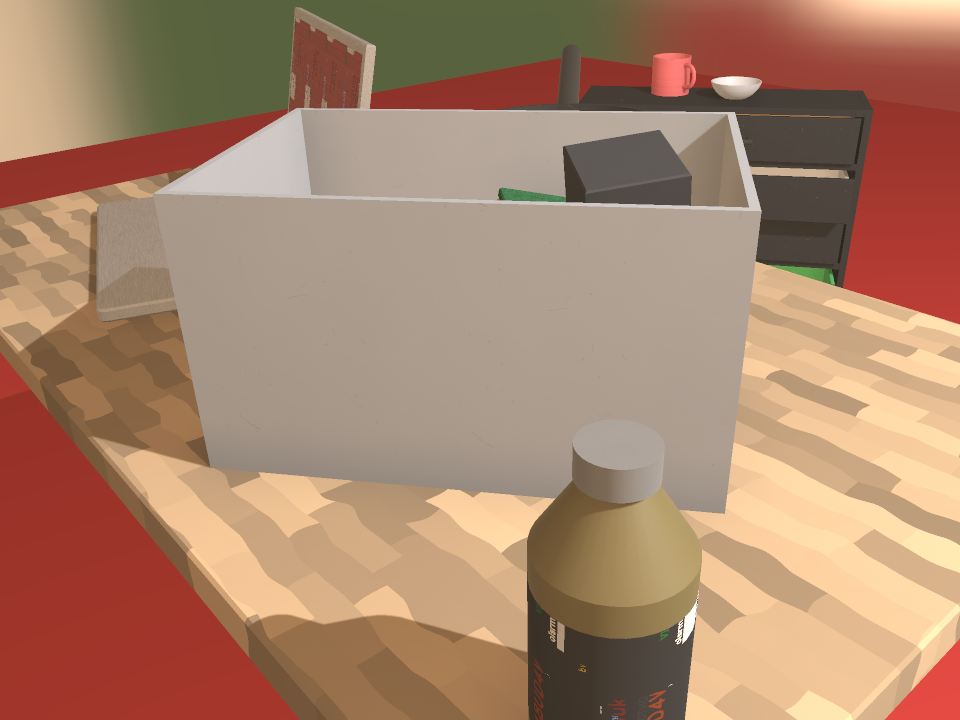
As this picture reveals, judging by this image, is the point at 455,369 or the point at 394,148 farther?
the point at 394,148

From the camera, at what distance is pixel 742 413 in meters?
0.568

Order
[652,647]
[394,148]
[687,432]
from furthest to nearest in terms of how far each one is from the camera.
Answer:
[394,148]
[687,432]
[652,647]

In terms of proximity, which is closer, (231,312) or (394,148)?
(231,312)

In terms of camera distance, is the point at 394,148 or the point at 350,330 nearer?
the point at 350,330

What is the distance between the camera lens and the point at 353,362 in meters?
0.478

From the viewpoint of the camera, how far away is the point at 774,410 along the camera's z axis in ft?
1.870

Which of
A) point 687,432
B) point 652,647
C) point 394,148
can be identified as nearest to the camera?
point 652,647

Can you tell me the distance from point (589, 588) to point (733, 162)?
0.303m

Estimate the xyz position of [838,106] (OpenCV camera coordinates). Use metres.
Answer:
(0.816, -0.577, 2.016)

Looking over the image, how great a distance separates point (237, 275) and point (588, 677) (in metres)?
0.279

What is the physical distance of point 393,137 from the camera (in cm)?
61.8

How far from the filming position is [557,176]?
1.997 ft

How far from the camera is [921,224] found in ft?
10.221

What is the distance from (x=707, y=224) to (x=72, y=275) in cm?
63.3

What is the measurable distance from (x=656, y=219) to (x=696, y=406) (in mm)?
102

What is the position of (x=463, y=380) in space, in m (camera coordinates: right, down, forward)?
(-0.009, 0.011, 0.470)

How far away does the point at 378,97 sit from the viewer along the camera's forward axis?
17.612 ft

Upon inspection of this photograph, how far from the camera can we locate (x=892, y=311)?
2.277ft

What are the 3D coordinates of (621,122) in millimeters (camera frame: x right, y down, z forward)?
(93, -157, 584)

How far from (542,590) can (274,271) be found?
241 mm

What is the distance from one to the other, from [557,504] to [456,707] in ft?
0.399

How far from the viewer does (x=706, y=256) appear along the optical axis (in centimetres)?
41.4
